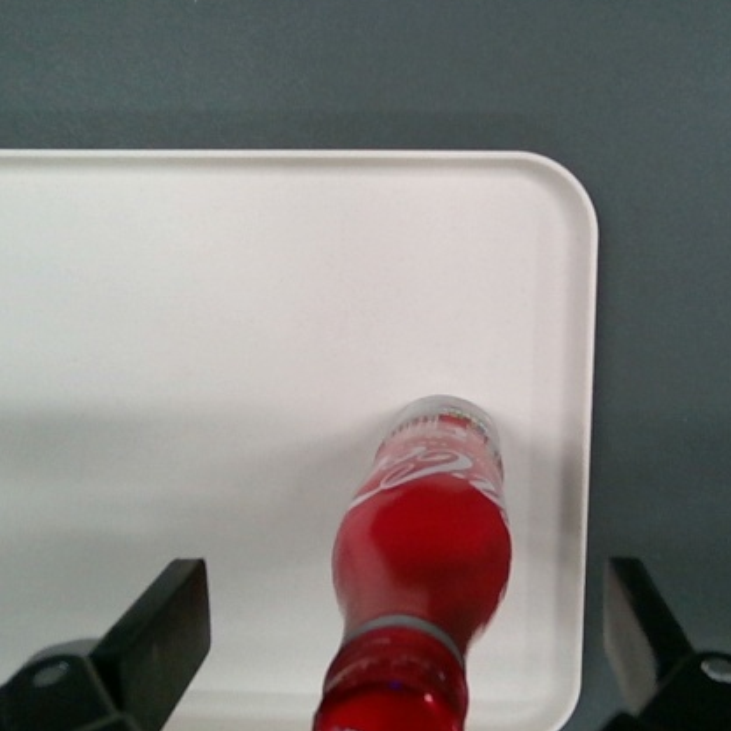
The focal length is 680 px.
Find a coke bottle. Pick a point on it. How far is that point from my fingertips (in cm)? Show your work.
Where the fingertips would meet: pixel (400, 571), depth ≈ 15.5 cm
Coke bottle: pixel (421, 595), depth ≈ 16.3 cm
Forward = object depth - fingertip depth = 16.3 - 15.5 = 0.8 cm
Right of the fingertips ≈ 0.4 cm
Down from the fingertips ≈ 0.9 cm
Total distance = √(forward² + right² + down²) = √(0.8² + 0.4² + 0.9²) = 1.3 cm
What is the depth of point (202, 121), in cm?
29.2
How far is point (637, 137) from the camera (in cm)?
28.8
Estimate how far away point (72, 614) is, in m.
0.32
